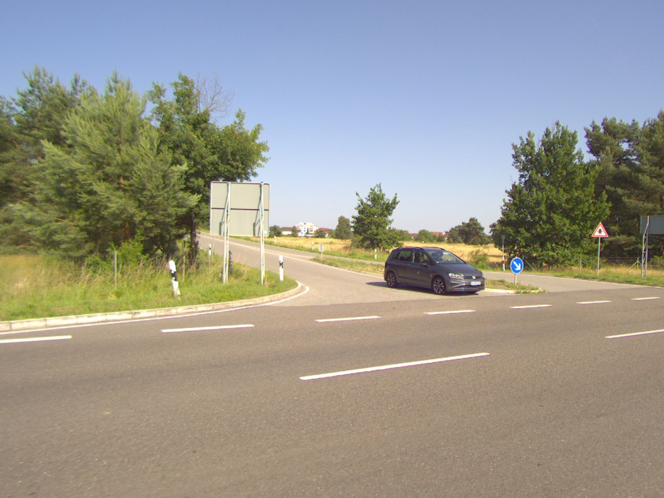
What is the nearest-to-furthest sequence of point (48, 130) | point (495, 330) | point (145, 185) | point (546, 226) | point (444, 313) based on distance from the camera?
point (495, 330) → point (444, 313) → point (145, 185) → point (48, 130) → point (546, 226)

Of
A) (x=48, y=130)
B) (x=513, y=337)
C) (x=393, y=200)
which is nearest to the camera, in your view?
(x=513, y=337)

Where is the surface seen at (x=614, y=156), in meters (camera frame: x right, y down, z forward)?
(30.85, -9.68, 47.96)

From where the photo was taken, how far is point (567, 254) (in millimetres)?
34299

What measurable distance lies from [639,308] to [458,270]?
519cm

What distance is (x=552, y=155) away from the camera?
1323 inches

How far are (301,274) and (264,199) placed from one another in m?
7.40

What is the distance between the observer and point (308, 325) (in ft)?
28.2

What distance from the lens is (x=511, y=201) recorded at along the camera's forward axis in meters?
34.9

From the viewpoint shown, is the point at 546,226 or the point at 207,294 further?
the point at 546,226

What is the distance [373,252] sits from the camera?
133 ft

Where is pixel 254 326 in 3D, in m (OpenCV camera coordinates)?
(-1.40, 1.35, 8.28)

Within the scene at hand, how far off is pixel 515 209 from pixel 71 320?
36.8m

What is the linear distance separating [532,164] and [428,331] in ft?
106

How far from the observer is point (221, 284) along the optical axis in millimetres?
13561

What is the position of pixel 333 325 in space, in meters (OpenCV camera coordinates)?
(0.04, 1.41, 8.64)

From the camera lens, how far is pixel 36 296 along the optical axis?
10657mm

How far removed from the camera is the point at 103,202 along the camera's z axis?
1480cm

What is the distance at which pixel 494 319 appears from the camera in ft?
31.4

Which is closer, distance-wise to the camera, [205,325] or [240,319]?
[205,325]

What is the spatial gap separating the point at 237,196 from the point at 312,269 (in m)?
10.4

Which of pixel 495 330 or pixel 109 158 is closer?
pixel 495 330

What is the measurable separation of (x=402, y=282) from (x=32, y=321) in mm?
12746
